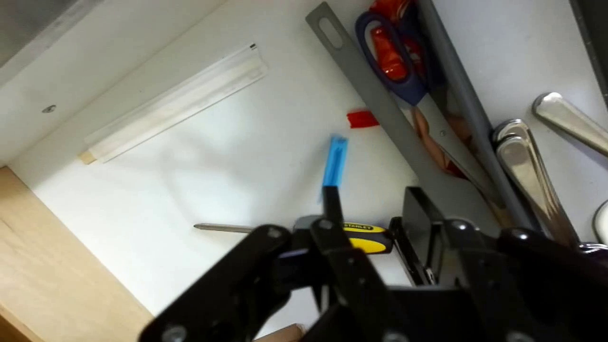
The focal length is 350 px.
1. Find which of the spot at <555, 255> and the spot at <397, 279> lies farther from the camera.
The spot at <397, 279> is more distant.
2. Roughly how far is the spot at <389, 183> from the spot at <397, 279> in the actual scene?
My estimate is 111 millimetres.
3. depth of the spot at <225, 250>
Estimated at 370 millimetres.
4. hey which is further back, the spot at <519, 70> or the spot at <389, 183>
The spot at <389, 183> is further.
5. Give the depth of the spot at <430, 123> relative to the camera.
It's about 283 millimetres away.
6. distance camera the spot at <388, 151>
Looks like 312 millimetres.
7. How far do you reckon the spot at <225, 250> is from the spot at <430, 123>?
Looks like 240 millimetres.
